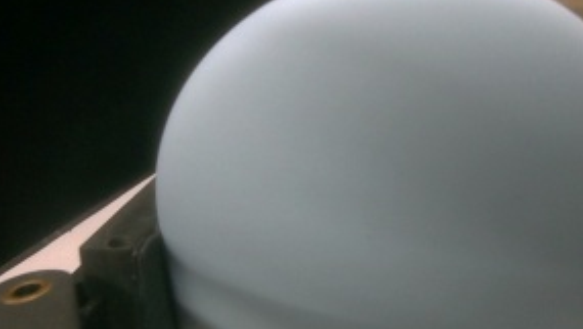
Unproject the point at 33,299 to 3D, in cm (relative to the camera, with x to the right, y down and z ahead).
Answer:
(-3.6, 1.9, 6.6)

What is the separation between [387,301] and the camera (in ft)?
0.211

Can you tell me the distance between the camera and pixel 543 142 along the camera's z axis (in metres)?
0.057

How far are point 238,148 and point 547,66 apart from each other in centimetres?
4.5

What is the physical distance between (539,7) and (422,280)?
4.3 centimetres

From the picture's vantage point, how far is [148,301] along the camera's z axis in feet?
0.242

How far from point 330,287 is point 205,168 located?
1.02 inches

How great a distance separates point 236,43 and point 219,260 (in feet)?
0.110

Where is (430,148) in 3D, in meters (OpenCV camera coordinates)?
(0.019, -0.002, 0.059)

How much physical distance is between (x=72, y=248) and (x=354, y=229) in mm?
446

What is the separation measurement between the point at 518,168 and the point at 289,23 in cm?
3.8

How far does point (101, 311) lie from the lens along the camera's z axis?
0.073 m

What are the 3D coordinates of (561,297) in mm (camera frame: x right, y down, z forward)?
(41, 20, 64)

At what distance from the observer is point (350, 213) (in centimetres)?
6.3

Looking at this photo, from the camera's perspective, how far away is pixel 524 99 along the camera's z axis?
5.7 cm

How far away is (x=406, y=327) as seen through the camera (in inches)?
2.57

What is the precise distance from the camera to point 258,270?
6.8 centimetres

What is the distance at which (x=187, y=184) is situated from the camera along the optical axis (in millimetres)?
71
